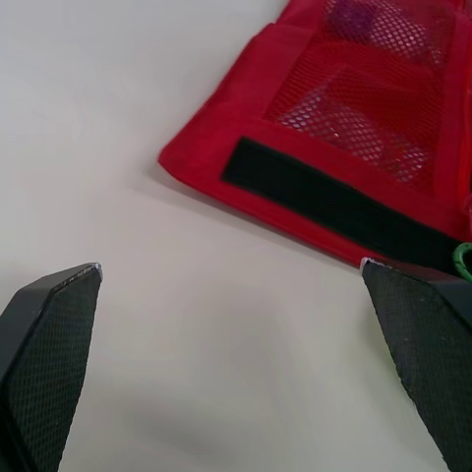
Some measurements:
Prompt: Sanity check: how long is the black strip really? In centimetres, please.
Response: 10.4

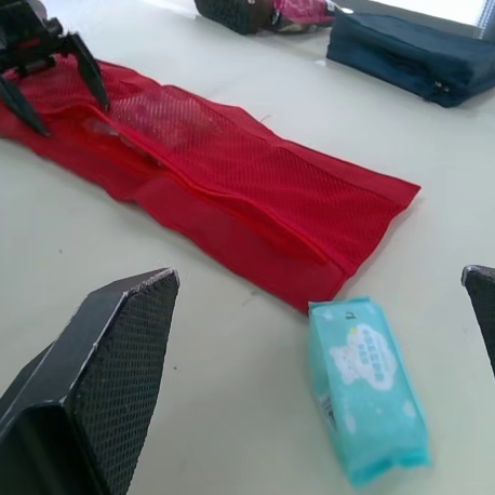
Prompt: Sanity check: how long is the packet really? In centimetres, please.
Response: 9.2

